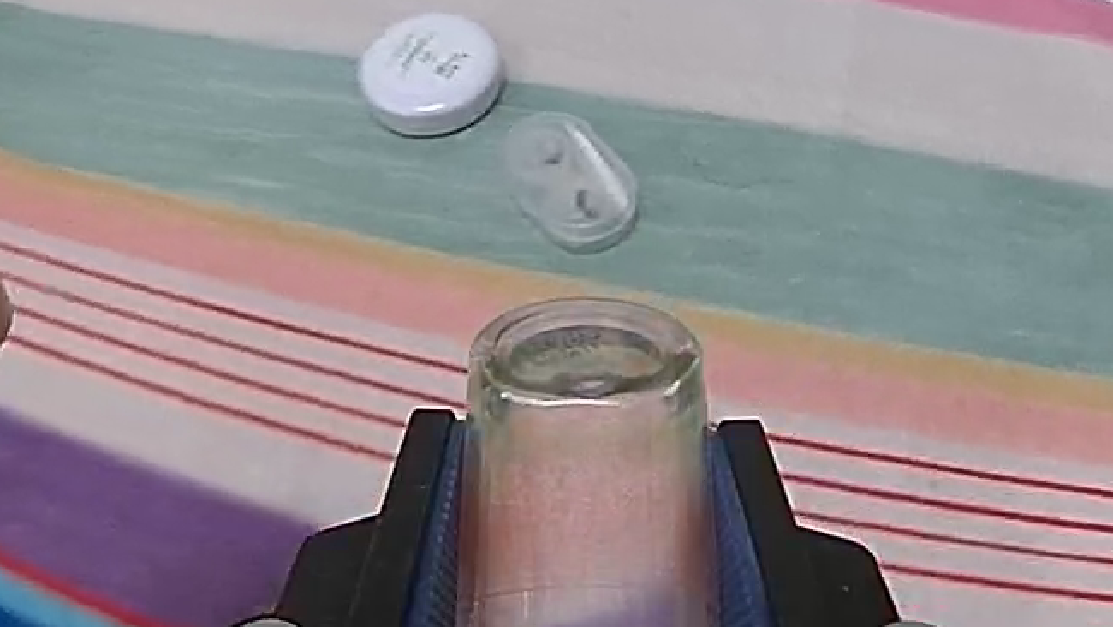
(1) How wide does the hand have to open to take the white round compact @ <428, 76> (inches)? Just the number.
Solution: 2.2
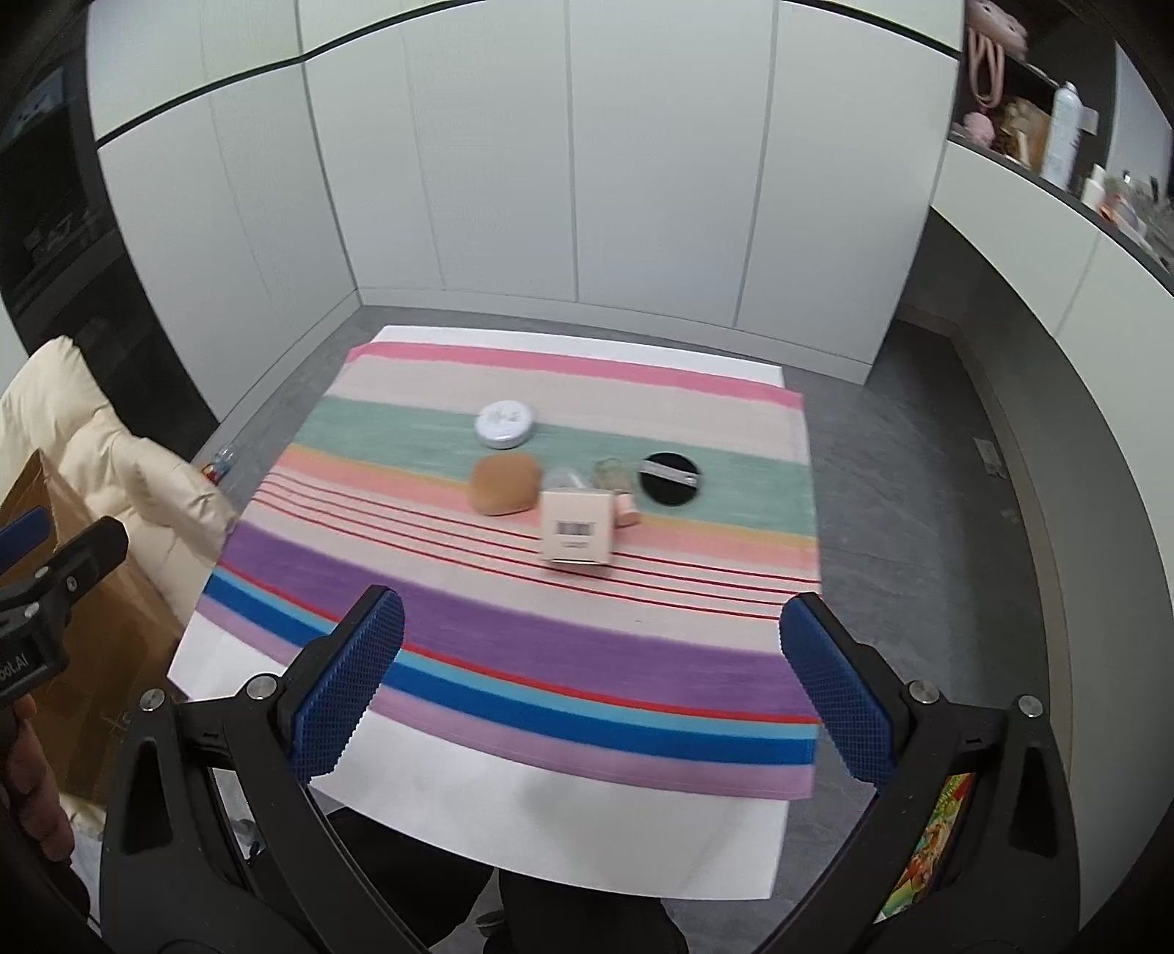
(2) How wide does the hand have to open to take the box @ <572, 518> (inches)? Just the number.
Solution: 2.0
